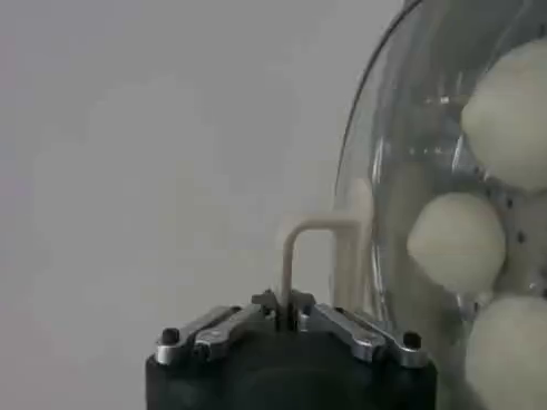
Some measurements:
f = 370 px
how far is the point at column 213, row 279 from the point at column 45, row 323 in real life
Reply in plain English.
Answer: Measured in 3D, the distance from the point at column 45, row 323 to the point at column 213, row 279 is 24.2 cm.
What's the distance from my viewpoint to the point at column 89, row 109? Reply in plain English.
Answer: Measured from the camera, the point at column 89, row 109 is 44.2 cm away.
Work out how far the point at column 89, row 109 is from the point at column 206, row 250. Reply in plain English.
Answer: As the crow flies, the point at column 89, row 109 to the point at column 206, row 250 is 22.8 cm.
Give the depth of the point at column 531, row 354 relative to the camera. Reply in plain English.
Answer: In this image, the depth of the point at column 531, row 354 is roughly 17.8 cm.
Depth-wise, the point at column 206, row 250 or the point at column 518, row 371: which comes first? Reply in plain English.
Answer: Of the point at column 206, row 250 and the point at column 518, row 371, the one in front from the camera's view is the point at column 518, row 371.
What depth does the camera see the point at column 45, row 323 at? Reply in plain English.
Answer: In camera coordinates, the point at column 45, row 323 has a depth of 49.4 cm.
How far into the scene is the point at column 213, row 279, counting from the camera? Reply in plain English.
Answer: From where the picture was taken, the point at column 213, row 279 is about 49.4 cm away.
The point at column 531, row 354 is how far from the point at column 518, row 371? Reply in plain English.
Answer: In the real scene, the point at column 518, row 371 and the point at column 531, row 354 are separated by 1.1 cm, point to point.
